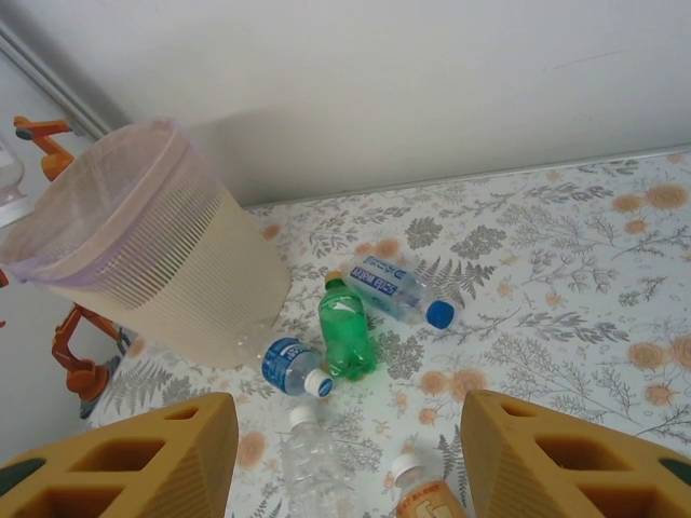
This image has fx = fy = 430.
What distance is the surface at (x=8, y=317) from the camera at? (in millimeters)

That's 701mm.

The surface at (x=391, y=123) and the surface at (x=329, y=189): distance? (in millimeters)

217mm

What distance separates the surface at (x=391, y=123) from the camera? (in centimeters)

Around 69.2cm.

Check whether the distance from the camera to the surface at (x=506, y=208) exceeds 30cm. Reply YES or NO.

YES

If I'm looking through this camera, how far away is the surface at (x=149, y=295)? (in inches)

The depth is 19.5in.

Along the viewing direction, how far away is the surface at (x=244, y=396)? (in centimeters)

Depth: 60.6cm.

